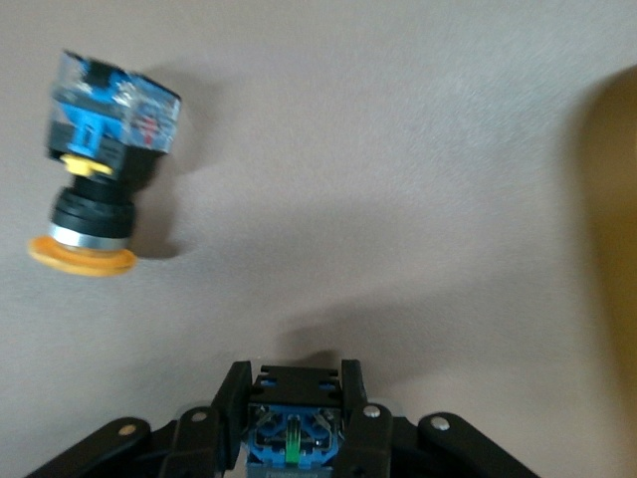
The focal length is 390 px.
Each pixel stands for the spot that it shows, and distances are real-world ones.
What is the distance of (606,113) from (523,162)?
36mm

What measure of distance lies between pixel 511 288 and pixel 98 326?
190 millimetres

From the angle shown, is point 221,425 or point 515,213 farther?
point 515,213

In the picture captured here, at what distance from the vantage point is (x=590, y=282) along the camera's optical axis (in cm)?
16.1

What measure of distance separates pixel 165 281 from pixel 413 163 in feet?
0.402

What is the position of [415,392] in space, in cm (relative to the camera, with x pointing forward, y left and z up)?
(17.6, -4.3, -7.0)

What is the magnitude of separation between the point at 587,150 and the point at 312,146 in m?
0.113

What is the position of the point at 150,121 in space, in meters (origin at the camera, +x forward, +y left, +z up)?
(0.143, 0.064, 0.044)

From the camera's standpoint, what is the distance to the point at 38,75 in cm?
16.7

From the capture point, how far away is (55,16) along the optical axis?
164 millimetres

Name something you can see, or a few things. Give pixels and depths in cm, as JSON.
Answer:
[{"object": "yellow button", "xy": [84, 259], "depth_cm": 14.4}]

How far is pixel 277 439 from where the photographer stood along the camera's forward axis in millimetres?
132

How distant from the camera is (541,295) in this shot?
16.5 cm

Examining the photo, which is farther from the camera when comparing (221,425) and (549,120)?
(549,120)

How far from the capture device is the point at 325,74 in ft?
0.526

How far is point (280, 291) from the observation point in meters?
0.174

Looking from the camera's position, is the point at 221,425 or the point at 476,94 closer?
the point at 221,425

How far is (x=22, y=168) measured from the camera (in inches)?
6.83
